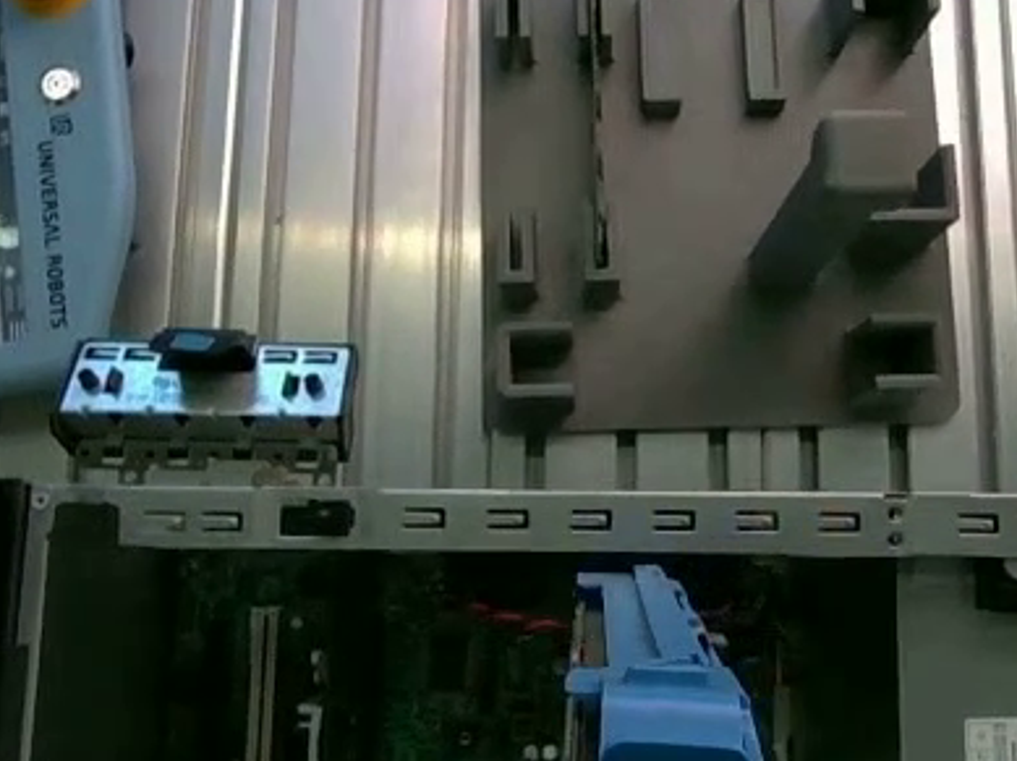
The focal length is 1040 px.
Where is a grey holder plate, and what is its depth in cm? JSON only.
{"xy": [688, 118], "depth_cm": 46.4}
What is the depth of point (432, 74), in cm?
47.5
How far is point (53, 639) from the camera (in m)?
0.281
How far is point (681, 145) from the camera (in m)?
0.462
